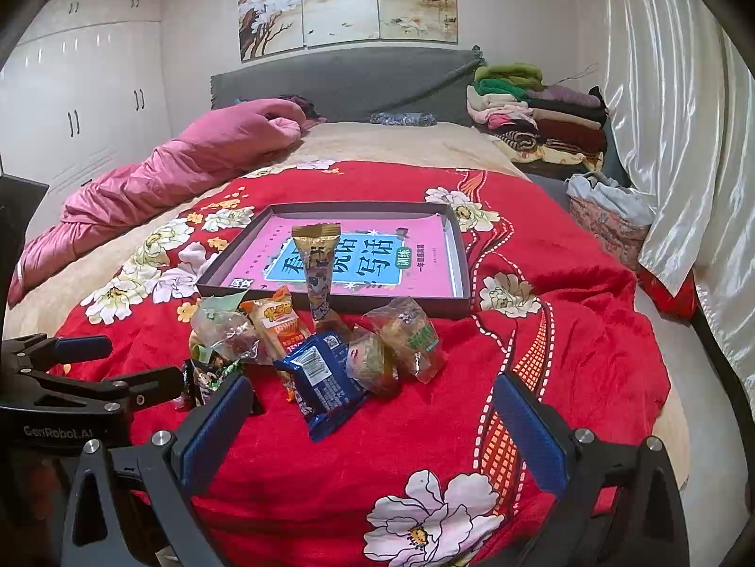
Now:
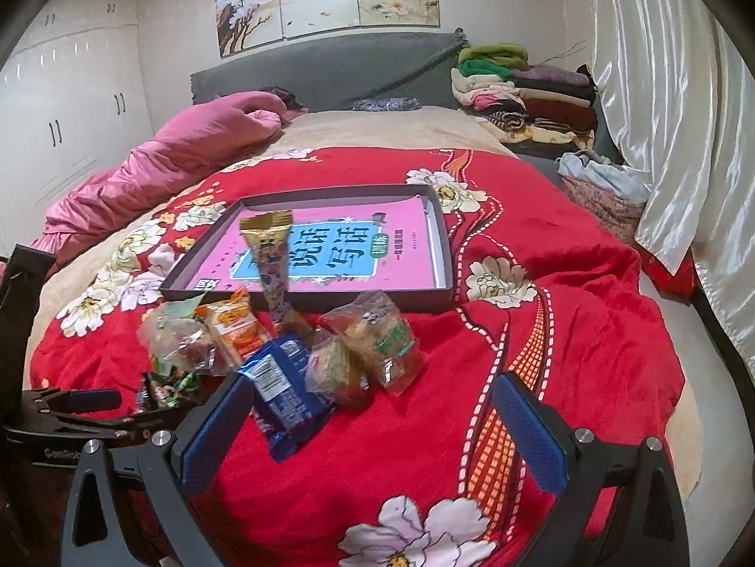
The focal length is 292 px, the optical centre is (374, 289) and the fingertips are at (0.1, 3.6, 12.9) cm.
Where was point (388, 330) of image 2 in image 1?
[418, 329]
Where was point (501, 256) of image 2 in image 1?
[511, 273]
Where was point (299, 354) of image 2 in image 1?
[339, 348]
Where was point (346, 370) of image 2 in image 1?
[382, 362]
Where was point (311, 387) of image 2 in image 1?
[351, 375]
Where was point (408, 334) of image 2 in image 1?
[434, 334]
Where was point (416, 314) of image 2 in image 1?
[438, 318]
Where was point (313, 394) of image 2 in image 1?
[353, 381]
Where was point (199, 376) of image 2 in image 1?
[243, 364]
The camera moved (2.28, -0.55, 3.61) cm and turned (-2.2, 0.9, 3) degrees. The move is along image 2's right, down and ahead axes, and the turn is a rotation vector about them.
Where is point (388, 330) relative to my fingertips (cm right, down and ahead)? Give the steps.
In image 1: (418, 329)
Lens distortion: small
Corrected for the turn = (418, 329) rotated by (2.2, -0.9, -3) degrees = (415, 315)
Shift in x = 415 - 388 = 27 px
Pixels from centre = 415 - 374 = 41 px
Depth = (focal length * move right - pixels from centre * move ahead) / shift = (292 * 2.28 - 41 * 3.61) / 27 = (665.76 - 148.01) / 27 = 517.75 / 27 = 19.2 cm
Right of the camera = (x - centre x) * depth / focal length = (388 - 374) * 19.2 / 292 = 0.9 cm
Down from the camera = (y - centre y) * depth / focal length = (330 - 289) * 19.2 / 292 = 2.7 cm
From the fingertips = (right, down, depth) - fingertips = (0.9, 2.7, 19.2) - (0.1, 3.6, 12.9) = (0.8, -0.9, 6.3) cm
Between the fingers? no
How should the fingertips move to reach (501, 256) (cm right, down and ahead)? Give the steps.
In image 1: (511, 273)
Lens distortion: small
Corrected for the turn = (511, 273) rotated by (2.2, -0.9, -3) degrees = (505, 255)
Shift in x = 505 - 501 = 4 px, too small to triangulate
Estimated depth: about 28.4 cm
Right of the camera: about 13.3 cm
Down from the camera: about -3.5 cm
From the fingertips = (right, down, depth) - fingertips = (13.3, -3.5, 28.4) - (0.1, 3.6, 12.9) = (13.2, -7.1, 15.5) cm
Between the fingers? no
